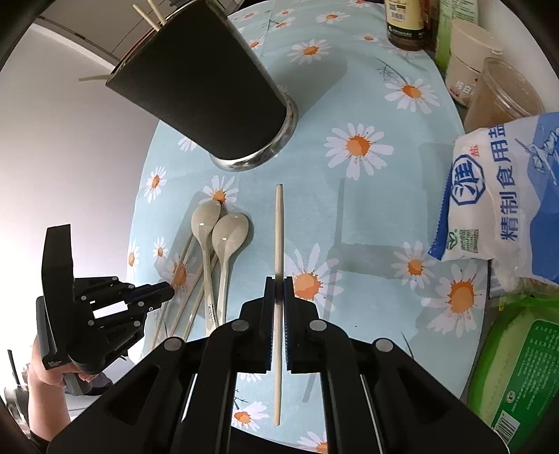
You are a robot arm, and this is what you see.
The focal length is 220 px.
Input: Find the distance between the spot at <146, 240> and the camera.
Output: Somewhere near 11.1in.
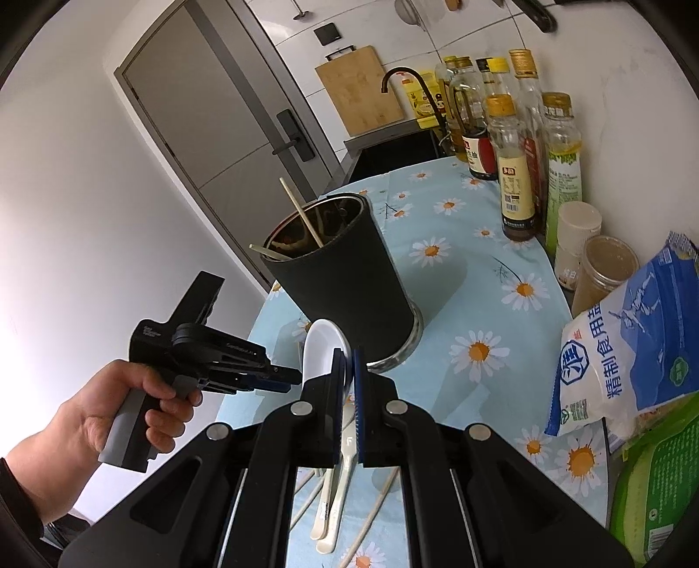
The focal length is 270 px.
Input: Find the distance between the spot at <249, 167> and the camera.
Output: Somewhere near 49.3in.
